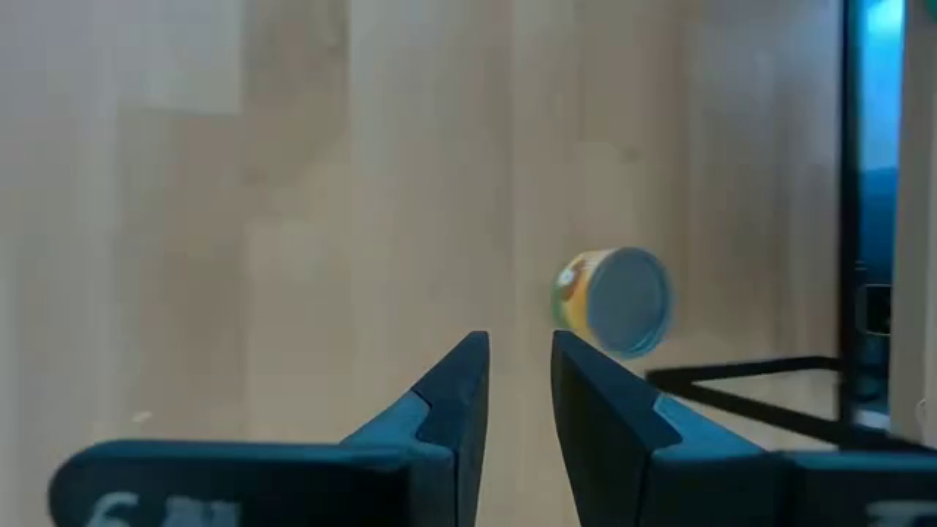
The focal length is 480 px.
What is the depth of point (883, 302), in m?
0.40
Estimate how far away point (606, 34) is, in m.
0.31
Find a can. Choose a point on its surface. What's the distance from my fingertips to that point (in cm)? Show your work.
Where the fingertips would meet: at (516, 351), depth ≈ 11.0 cm
Can: at (612, 294), depth ≈ 27.2 cm
Forward = object depth - fingertip depth = 27.2 - 11.0 = 16.2 cm
Right of the fingertips ≈ 7.0 cm
Down from the fingertips ≈ -0.4 cm
Total distance = √(forward² + right² + down²) = √(16.2² + 7.0² + (-0.4)²) = 17.7 cm
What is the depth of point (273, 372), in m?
0.22
